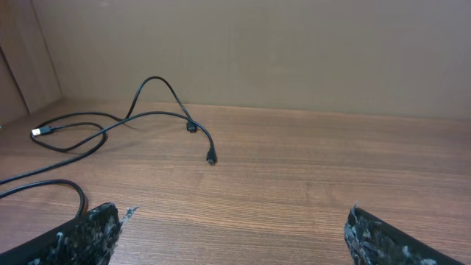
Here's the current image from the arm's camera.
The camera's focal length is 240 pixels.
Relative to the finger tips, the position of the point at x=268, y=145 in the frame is higher.
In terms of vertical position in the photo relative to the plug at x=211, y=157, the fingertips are further down.
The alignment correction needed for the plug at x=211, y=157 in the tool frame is 4.3 cm to the left and 15.2 cm down.
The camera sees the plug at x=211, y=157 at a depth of 42.0 cm.
